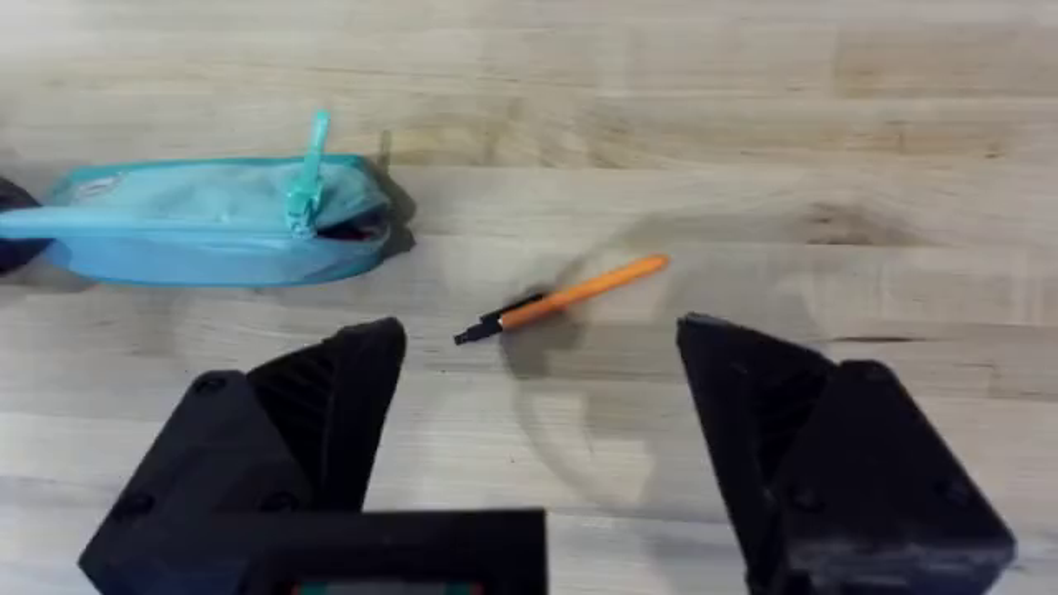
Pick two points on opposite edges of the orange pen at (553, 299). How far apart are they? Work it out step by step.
Real size: about 14.5 cm
Opposite edges: (454, 339), (663, 256)
Apparent size = sqrt((663 - 454)^2 + (339 - 256)^2) = 225 px
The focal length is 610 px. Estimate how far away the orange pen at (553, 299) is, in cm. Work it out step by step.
Depth = focal length * real size / apparent size = 610 * 14.5 / 225 = 39.3 cm
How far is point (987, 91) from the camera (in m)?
0.37
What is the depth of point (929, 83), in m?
0.37
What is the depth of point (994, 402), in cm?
36.8
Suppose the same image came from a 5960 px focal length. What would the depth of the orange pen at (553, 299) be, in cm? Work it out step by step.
Depth = focal length * real size / apparent size = 5960 * 14.5 / 225 = 384.1 cm
